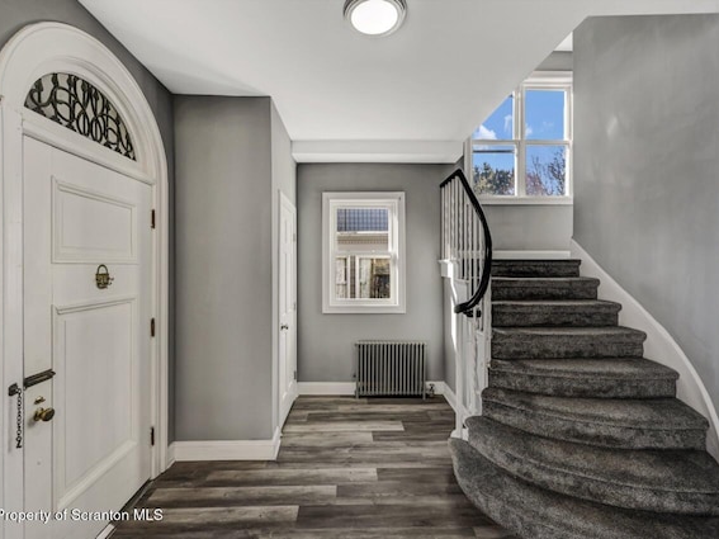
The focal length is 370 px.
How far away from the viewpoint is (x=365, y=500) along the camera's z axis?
87.3 inches

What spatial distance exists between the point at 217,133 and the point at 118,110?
0.67 m

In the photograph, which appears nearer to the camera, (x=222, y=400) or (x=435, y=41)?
(x=435, y=41)

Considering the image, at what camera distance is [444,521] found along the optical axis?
203 centimetres

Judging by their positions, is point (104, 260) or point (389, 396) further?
point (389, 396)

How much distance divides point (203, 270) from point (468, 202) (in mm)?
2041

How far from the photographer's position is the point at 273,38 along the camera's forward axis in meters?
1.96

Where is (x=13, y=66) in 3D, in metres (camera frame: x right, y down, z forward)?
(-1.25, -0.73, 1.32)

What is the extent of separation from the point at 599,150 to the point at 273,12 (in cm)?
281

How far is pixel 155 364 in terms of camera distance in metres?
2.40

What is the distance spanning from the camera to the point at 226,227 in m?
2.63

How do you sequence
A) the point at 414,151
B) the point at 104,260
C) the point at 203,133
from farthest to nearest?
the point at 414,151 > the point at 203,133 > the point at 104,260

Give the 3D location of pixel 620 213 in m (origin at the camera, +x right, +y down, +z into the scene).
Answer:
(2.00, -0.43, 2.93)

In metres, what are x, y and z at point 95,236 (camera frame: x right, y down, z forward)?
(-1.34, -0.17, 1.86)

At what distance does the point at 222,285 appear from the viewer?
8.65ft

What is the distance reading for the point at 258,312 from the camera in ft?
8.71

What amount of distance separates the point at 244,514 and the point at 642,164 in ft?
11.2

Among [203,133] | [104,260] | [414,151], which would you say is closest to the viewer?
[104,260]

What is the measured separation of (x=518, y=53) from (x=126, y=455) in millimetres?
3216

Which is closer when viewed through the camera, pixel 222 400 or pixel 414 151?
pixel 222 400

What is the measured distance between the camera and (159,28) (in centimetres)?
187

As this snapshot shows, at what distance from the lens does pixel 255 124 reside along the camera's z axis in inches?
104

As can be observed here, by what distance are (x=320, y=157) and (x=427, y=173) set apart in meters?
1.18
